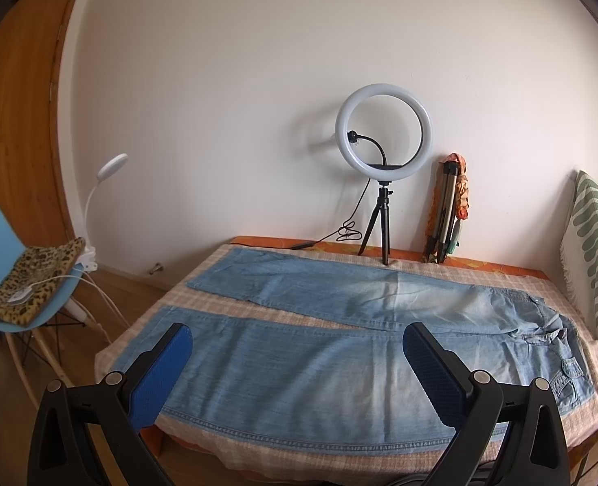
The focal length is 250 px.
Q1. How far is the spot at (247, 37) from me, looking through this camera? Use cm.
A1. 58.2 centimeters

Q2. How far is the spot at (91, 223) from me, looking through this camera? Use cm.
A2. 113.0 centimeters

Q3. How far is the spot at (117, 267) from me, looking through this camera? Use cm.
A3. 119.9 centimeters

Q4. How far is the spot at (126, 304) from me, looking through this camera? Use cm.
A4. 95.7 centimeters

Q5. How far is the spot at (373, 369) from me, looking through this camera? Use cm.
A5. 32.9 centimeters

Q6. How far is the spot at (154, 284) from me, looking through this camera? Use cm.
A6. 111.5 centimeters

